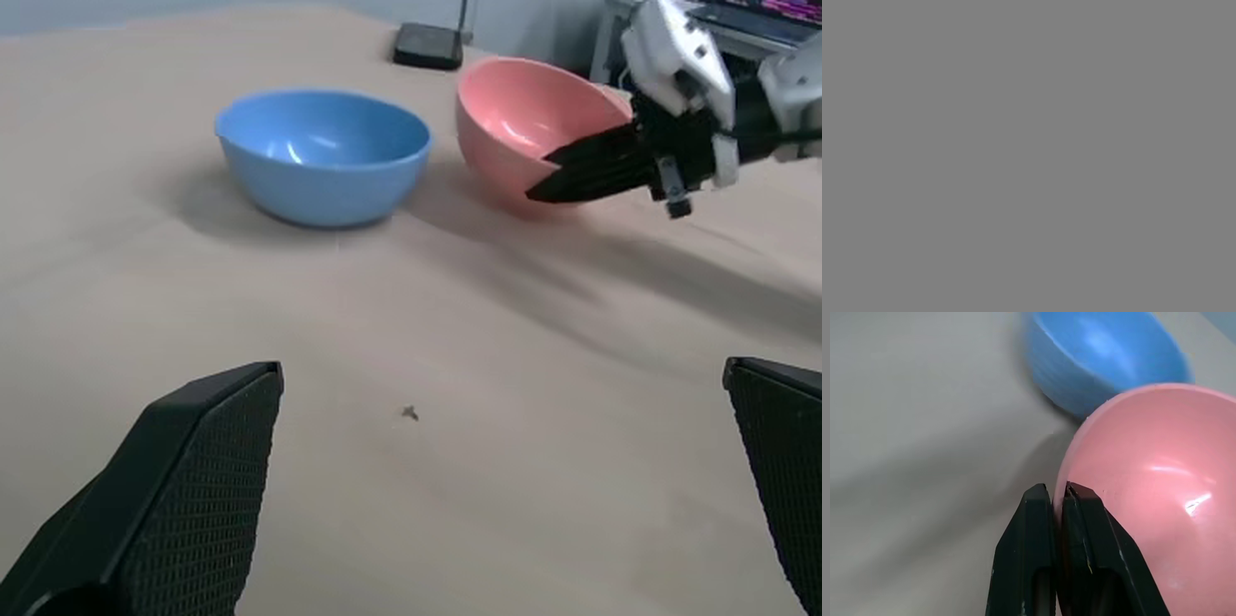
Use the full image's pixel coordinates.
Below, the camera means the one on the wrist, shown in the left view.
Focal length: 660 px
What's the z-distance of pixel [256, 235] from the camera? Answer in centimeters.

41.6cm

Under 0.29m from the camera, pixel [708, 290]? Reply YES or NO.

NO

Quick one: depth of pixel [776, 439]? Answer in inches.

3.3in

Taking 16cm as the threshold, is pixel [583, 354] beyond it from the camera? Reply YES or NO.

YES

